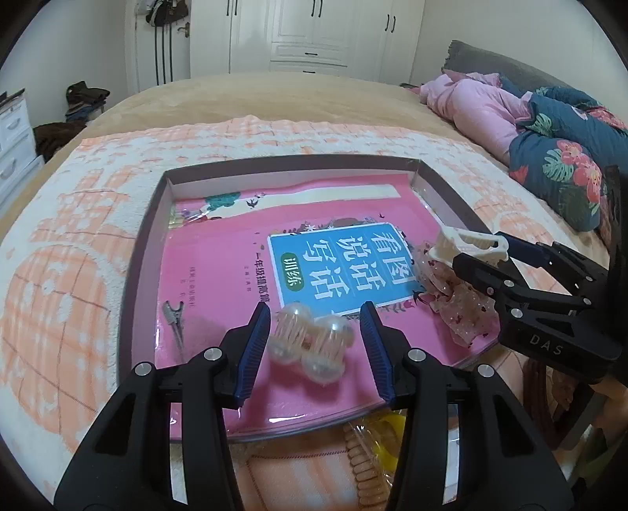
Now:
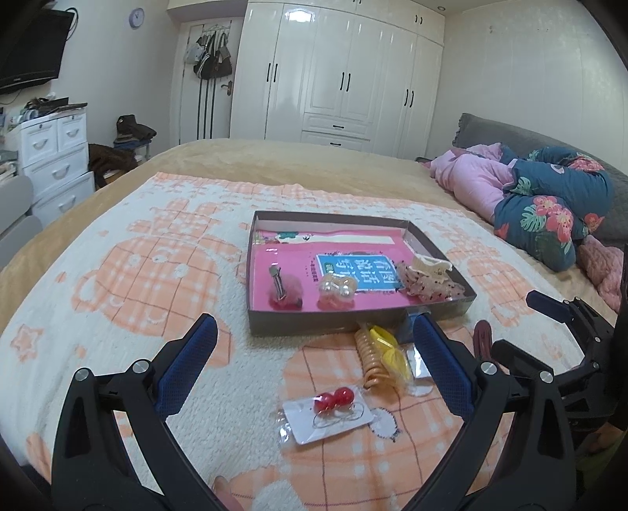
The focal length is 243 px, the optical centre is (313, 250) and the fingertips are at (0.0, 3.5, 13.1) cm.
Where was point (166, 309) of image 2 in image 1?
[55, 386]
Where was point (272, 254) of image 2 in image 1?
[190, 249]
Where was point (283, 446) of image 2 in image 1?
out of view
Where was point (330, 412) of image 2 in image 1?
out of view
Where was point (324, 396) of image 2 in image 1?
out of view
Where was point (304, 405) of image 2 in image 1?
out of view
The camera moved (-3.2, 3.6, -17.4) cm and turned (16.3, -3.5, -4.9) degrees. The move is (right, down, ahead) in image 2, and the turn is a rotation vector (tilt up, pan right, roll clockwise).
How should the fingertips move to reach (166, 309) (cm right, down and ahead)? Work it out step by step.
Match in image 1: (55, 386)
Lens distortion: too large to triangulate
Estimated depth ~ 23.1 cm
Right of the camera ~ -16.6 cm
Down from the camera ~ 6.7 cm
From the fingertips = (right, down, depth) - fingertips = (-16.6, 6.7, 23.1) - (0.0, 3.5, 13.1) = (-16.6, 3.2, 10.0) cm
Would closing now pinch that exact spot? no
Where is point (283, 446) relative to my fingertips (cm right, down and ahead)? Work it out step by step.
Match in image 1: out of view, so can't triangulate
Estimated depth ~ 13.6 cm
Right of the camera ~ -2.3 cm
Down from the camera ~ 14.7 cm
From the fingertips = (right, down, depth) - fingertips = (-2.3, 14.7, 13.6) - (0.0, 3.5, 13.1) = (-2.3, 11.2, 0.5) cm
Would closing now pinch that exact spot? no
